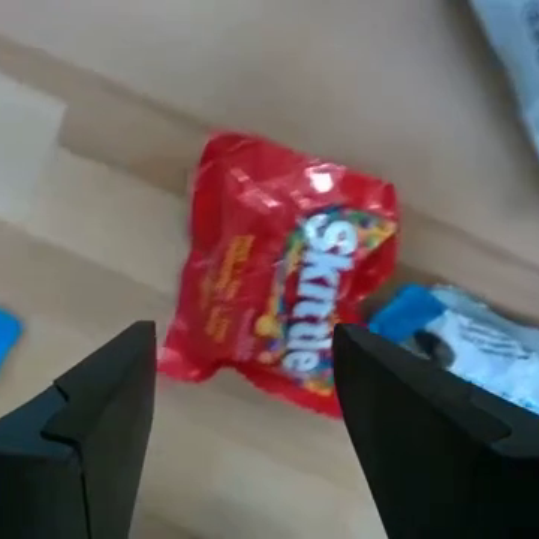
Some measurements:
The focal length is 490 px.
What does the arm have to do, in the gripper's frame, to bring its fingertips to the blue-and-white bar at (514, 367), in metres? Answer in a sentence.
The move that takes the tool tip to the blue-and-white bar at (514, 367), in its own frame, is 0.079 metres right, 0.022 metres down and 0.028 metres forward.
